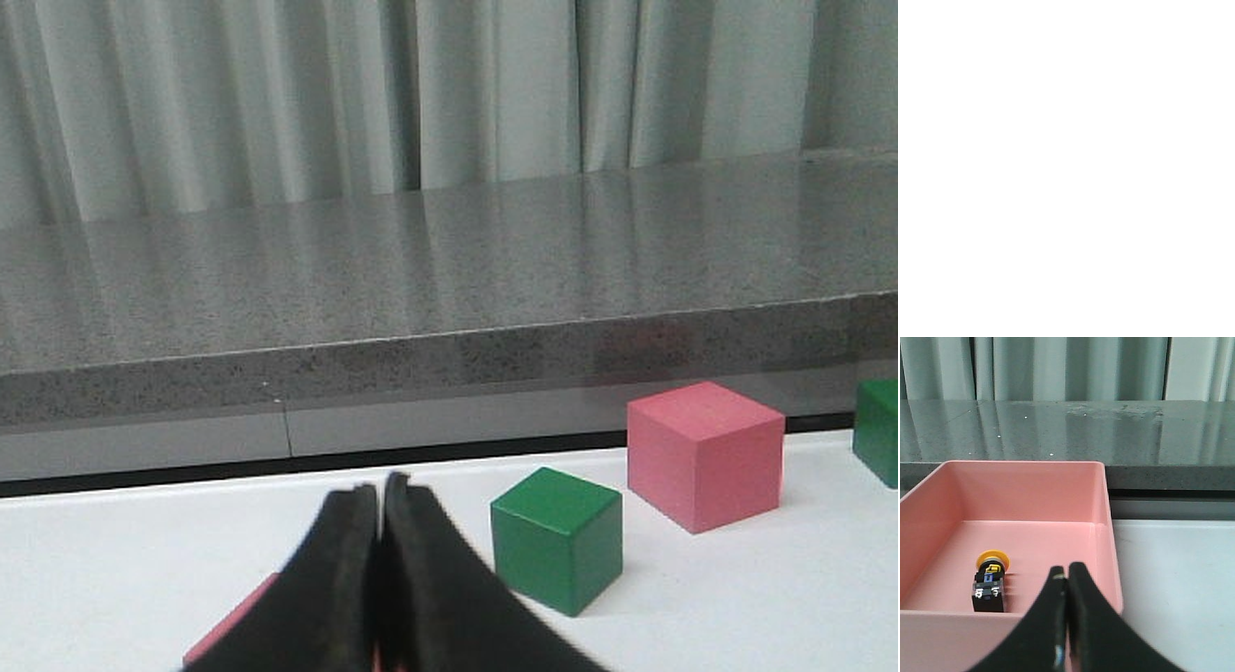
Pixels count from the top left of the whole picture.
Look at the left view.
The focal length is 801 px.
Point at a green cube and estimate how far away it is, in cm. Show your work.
Position in the image: (558, 539)
Edges: (557, 470), (557, 609)
Apparent span = 609 - 470 = 139 px
Actual span ≈ 7.0 cm
Distance = focal length × actual span / apparent span = 801 × 7.0 / 139 = 40.3 cm
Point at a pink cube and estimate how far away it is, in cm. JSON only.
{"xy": [705, 455], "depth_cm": 43.1}
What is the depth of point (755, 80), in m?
1.063
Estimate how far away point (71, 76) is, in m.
1.061
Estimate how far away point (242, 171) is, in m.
1.109
